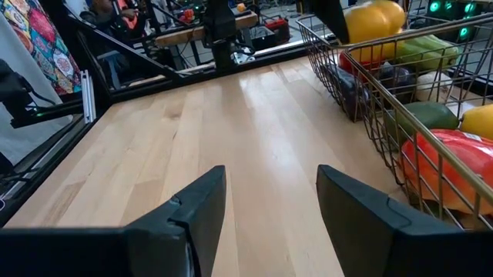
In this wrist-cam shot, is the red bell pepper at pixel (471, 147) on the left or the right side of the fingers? right
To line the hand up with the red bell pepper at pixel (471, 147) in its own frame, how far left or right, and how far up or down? 17 cm right, 2 cm down
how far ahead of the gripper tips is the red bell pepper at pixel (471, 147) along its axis 9 cm
